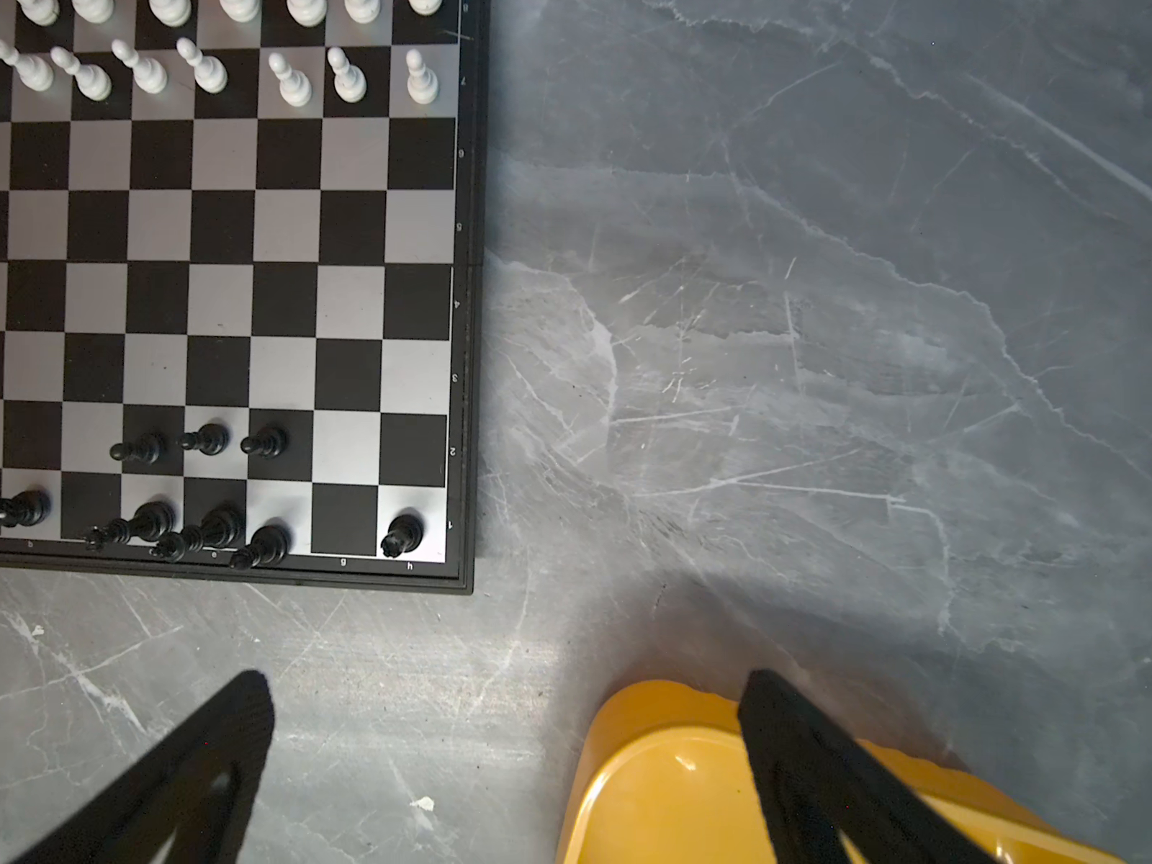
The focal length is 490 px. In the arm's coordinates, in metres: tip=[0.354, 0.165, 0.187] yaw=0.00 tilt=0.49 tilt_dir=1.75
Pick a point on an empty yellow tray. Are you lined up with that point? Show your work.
Empty yellow tray: pixel (654, 785)
Spot straight below the gripper: (529, 520)
Error right in the image ≈ 0.066 m
Error up in the image ≈ -0.131 m
Image right, in the arm's axes = (cos(yaw), sin(yaw)) = (cos(0.00), sin(0.00)) = (1.000, 0.000)
Image up, in the arm's axes = (-sin(yaw), cos(yaw)) = (0.000, 1.000)
Move = error right × image right + error up × image up = 0.066 × (1.000, 0.000) + (-0.131) × (0.000, 1.000) = (0.066, -0.131) m
Target = tip + move = (0.354, 0.165) + (0.066, -0.131) = (0.420, 0.034) m
Length of the move = √(0.066² + (-0.131)²) = 0.147 m
Lined up (within 0.02 m)? 0.147 ≥ 0.02, so no
